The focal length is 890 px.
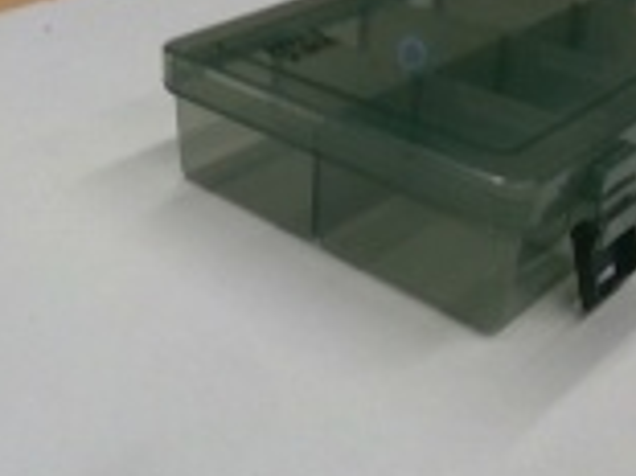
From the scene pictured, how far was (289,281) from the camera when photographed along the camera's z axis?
25.7 centimetres

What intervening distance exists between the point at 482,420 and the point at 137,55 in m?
0.26

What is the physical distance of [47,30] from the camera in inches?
16.75

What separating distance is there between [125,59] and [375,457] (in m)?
0.25

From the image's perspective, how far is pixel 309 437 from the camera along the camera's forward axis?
20.5cm

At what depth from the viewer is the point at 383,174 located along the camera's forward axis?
0.24 meters

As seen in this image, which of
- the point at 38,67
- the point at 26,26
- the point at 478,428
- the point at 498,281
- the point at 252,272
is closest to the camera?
the point at 478,428

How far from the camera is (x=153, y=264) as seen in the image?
0.26m

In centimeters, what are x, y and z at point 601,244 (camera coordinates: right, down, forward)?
(7.2, 0.2, 23.7)

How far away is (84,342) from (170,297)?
29mm

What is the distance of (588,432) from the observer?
21.0 centimetres

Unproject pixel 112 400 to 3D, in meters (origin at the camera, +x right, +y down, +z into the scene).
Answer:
(-0.050, 0.039, 0.212)

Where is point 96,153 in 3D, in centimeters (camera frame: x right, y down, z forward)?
(-8.1, -3.1, 32.1)

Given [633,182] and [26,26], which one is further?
[26,26]

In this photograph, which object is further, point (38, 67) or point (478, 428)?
point (38, 67)

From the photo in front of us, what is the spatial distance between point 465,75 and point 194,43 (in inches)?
3.55

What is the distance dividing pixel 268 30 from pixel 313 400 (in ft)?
0.48

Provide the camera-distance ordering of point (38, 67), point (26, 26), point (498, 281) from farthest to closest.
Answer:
point (26, 26), point (38, 67), point (498, 281)

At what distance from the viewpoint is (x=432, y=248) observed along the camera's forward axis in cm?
24.2

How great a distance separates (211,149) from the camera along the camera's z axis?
285 mm

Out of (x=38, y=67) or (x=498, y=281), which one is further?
(x=38, y=67)

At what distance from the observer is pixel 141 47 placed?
40.8 centimetres

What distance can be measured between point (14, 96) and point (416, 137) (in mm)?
198
